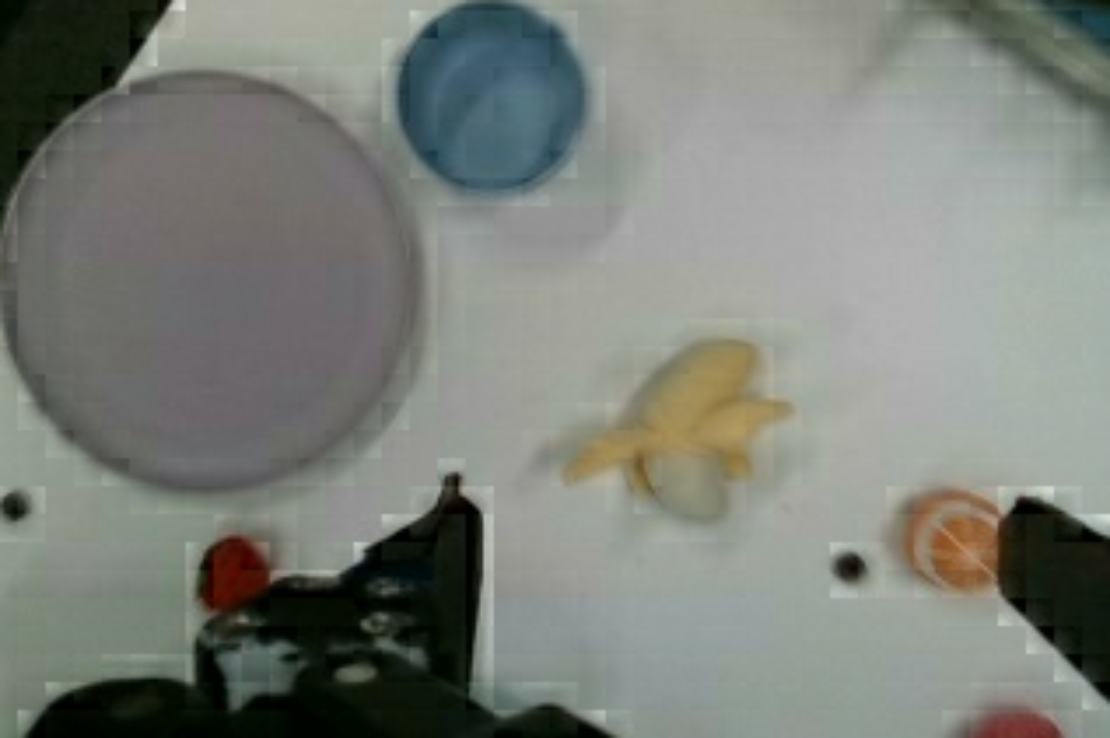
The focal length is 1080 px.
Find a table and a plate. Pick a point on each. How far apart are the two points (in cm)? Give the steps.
Table: pixel (817, 278), depth ≈ 64.7 cm
Plate: pixel (201, 278), depth ≈ 60.3 cm
Gap in the image plane ≈ 35.5 cm
Depth gap = 64.7 - 60.3 = 4.4 cm
Straight-line distance = √(gap in the image plane² + depth gap²) = √(35.5² + 4.4²) = 35.8 cm
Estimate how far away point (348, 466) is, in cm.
62.0
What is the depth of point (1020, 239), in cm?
65.9
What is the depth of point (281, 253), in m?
0.610
